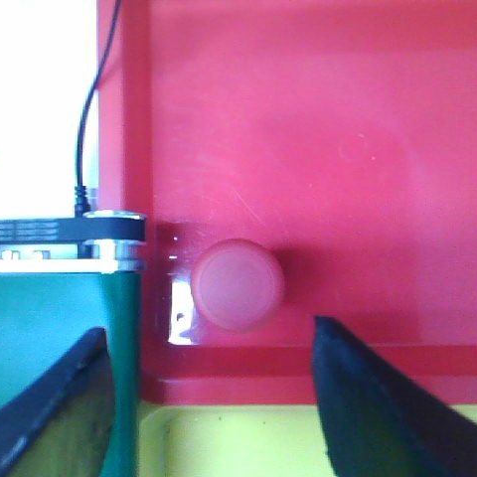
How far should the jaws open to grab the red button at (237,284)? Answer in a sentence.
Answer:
Side to side, the width of the red button at (237,284) is about 3.6cm.
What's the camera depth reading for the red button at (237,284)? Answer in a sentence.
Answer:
Along the camera's viewing axis, the red button at (237,284) is 19.4cm out.
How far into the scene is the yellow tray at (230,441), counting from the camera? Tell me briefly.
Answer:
The depth at the yellow tray at (230,441) is 26.3cm.
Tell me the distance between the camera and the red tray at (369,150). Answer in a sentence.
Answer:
The z-distance from the camera to the red tray at (369,150) is 27.3cm.
